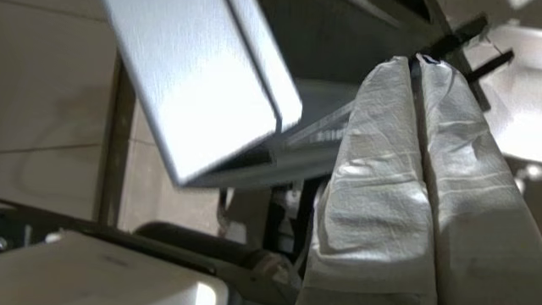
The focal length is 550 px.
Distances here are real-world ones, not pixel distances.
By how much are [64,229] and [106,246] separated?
2.29 inches

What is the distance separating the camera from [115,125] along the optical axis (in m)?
1.57

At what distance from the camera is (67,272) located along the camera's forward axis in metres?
0.48

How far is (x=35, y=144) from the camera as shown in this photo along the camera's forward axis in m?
1.36

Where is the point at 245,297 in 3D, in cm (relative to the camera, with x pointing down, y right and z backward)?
(11.8, -1.9, -46.9)

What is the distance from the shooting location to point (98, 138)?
152.9cm

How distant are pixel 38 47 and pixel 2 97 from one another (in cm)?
13.4

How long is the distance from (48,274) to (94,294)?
0.05 metres

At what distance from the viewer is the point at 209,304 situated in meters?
0.48

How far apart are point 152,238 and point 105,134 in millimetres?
1018

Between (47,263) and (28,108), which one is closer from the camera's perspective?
(47,263)

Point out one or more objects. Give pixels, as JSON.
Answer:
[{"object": "door", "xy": [189, 13]}]

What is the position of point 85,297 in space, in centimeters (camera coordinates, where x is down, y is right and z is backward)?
(10.6, -13.4, -44.1)

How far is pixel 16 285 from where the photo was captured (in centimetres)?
45.0

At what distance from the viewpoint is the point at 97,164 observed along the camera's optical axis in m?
1.55

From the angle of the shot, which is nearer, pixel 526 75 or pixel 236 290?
pixel 526 75

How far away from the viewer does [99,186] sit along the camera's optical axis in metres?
1.58

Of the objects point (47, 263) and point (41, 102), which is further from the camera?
point (41, 102)
